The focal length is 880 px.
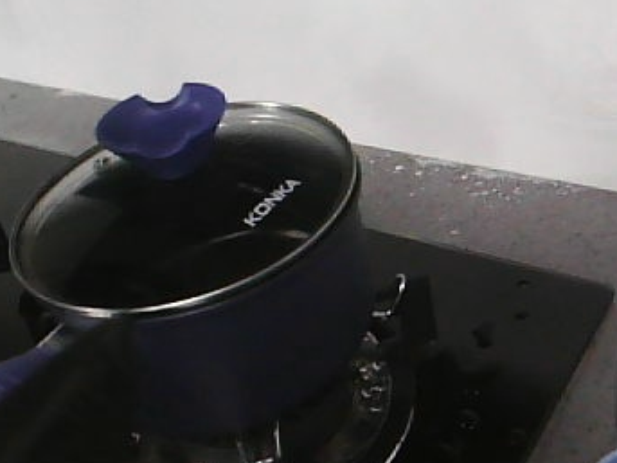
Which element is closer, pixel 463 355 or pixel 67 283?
pixel 67 283

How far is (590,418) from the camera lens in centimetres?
46.6

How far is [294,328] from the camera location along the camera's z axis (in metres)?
0.420

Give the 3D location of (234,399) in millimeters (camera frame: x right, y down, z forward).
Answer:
(-34, 78, 429)

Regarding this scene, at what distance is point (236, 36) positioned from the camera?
0.757m

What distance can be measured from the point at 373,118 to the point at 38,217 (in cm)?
33.2

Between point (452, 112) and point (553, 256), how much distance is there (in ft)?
0.515

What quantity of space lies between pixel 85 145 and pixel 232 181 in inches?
16.67

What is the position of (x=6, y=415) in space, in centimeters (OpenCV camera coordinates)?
(-2.9, 1.7, 9.2)

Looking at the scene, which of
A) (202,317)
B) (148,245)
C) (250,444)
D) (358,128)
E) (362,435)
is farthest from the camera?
(358,128)

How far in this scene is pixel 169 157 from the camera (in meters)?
0.423

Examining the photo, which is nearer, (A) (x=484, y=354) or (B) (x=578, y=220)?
(A) (x=484, y=354)

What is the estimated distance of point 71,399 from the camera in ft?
0.322

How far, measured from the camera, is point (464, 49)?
62.9 centimetres

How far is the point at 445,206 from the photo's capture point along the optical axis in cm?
63.5

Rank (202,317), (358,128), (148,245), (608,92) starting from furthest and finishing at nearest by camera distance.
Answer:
(358,128), (608,92), (148,245), (202,317)

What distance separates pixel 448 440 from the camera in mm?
85

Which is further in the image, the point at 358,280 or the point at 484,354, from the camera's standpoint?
the point at 484,354

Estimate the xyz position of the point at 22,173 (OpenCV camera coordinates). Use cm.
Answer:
(-25.4, -5.3, 81.5)

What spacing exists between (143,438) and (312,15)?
1.138 ft

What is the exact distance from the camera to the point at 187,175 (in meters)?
0.455

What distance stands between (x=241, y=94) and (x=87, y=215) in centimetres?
36.9

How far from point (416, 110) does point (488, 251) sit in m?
0.154
